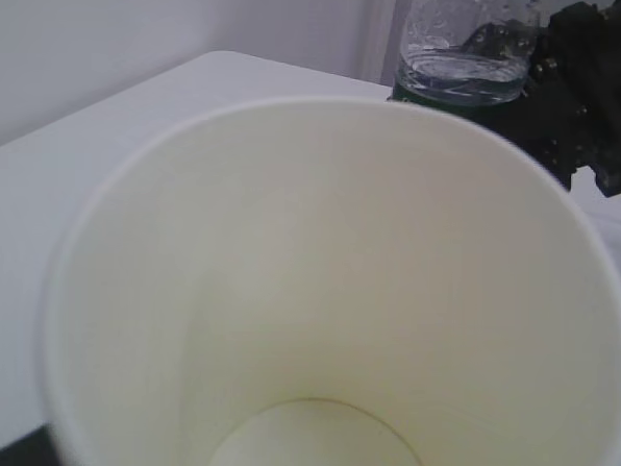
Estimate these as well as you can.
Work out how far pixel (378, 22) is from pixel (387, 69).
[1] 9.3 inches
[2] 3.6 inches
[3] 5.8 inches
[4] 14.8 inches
[3] 5.8 inches

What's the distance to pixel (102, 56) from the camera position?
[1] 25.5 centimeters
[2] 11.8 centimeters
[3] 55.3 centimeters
[3] 55.3 centimeters

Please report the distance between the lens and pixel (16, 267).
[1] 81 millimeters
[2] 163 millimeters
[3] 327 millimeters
[3] 327 millimeters

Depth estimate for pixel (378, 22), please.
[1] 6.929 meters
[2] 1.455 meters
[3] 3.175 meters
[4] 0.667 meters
[2] 1.455 meters

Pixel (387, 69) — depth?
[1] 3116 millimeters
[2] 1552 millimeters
[2] 1552 millimeters

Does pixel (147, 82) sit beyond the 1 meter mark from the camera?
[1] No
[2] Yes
[1] No

